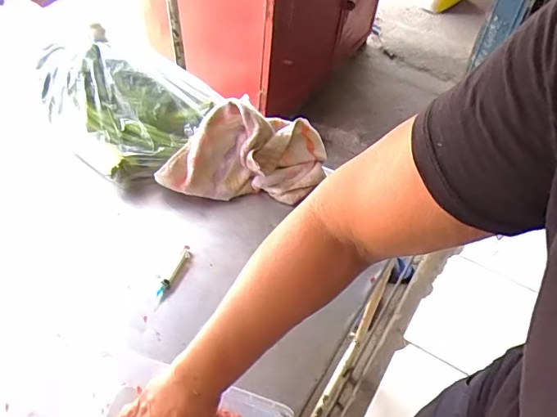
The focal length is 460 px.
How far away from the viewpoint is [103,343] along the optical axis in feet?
2.072

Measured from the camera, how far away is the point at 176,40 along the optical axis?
0.880 m

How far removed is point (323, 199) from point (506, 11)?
106.5 cm

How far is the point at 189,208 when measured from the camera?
2.563ft

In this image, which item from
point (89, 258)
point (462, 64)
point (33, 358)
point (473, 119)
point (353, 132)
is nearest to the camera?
point (473, 119)

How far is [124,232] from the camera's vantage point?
739mm

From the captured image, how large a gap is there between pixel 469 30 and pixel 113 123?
2.304 meters

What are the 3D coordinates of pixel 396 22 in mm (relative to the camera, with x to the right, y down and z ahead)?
(600, -951, 2336)

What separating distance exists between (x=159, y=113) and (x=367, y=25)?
154.0cm

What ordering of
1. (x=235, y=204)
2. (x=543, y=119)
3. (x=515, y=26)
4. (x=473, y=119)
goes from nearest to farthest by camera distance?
(x=543, y=119), (x=473, y=119), (x=235, y=204), (x=515, y=26)

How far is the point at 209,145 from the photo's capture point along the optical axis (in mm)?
771

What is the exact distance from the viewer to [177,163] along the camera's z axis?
76.3cm

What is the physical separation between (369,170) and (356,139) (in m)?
1.706

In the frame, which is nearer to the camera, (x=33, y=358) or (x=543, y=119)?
(x=543, y=119)

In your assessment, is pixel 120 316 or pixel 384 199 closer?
pixel 384 199

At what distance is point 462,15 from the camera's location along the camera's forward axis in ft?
8.058

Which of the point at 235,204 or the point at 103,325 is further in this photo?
the point at 235,204

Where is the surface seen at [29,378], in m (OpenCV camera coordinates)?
(-0.322, 0.220, 0.594)

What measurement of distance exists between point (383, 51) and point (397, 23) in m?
0.251

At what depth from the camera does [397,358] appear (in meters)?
1.297

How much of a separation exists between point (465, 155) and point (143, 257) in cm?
58.0

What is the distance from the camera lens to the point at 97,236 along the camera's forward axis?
724 mm

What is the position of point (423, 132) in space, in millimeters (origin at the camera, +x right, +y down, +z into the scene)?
(90, -48, 284)
